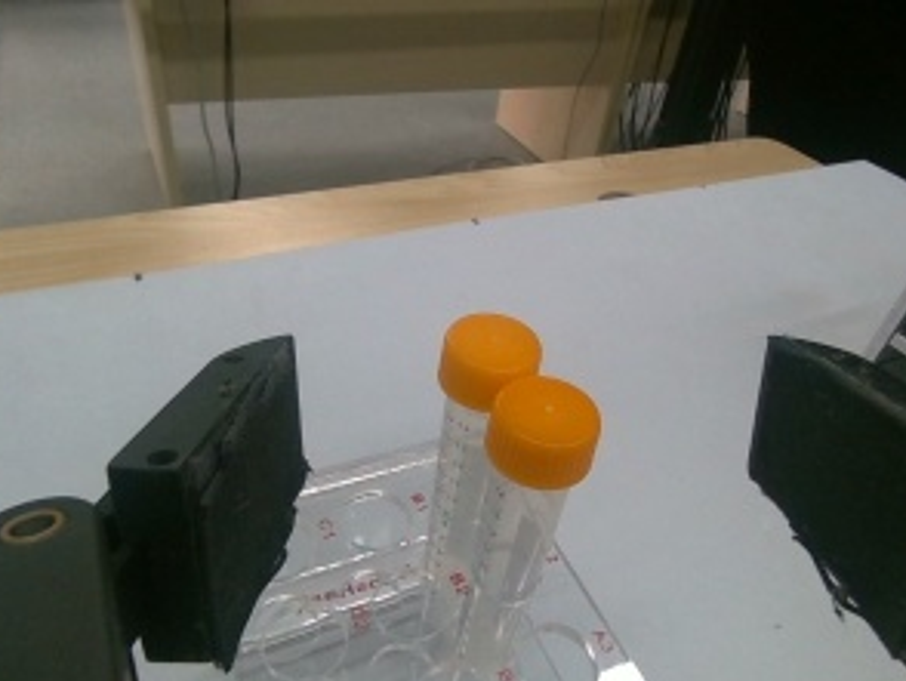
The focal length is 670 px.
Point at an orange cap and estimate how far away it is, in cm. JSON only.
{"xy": [543, 432], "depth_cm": 12.1}
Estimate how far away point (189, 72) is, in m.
1.346
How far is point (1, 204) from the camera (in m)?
1.650
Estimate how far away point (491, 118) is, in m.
2.413
